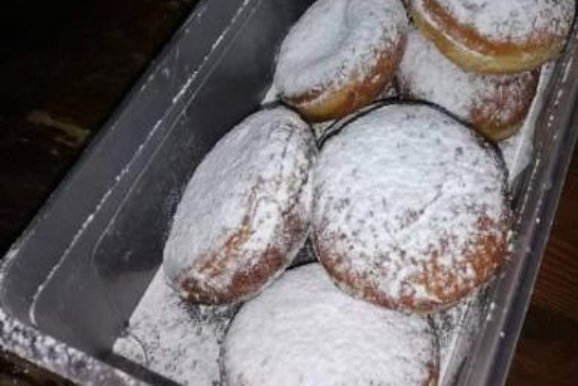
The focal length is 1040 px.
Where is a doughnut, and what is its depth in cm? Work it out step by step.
Location: (410, 207)
Opposite edges: (361, 115), (458, 301)
Span in the image = sqrt((458 - 361)^2 + (301 - 115)^2) = 210 px
True span ≈ 8.8 cm
Depth = focal length * true span / span in the image = 1040 * 8.8 / 210 = 43.6 cm
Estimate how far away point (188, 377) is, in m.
0.47
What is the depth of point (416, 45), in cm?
51.8
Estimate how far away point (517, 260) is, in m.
0.41
